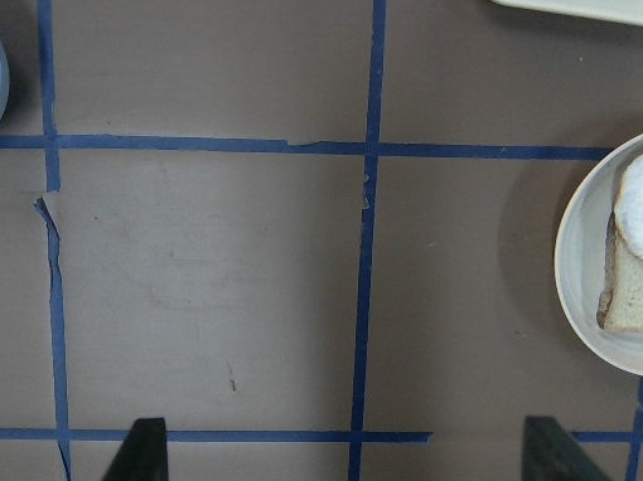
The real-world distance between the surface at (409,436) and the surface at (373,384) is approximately two inches.
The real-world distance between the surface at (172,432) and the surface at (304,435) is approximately four inches.
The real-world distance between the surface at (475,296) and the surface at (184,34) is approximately twelve inches.
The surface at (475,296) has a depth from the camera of nineteen inches.
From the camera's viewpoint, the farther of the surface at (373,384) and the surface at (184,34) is the surface at (373,384).
